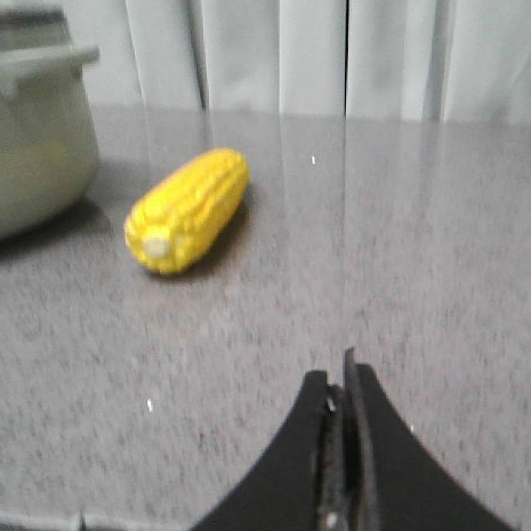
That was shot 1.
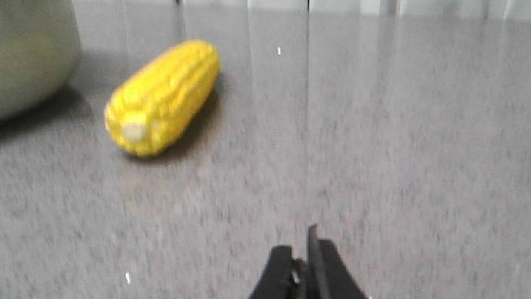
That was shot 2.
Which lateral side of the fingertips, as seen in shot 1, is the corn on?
left

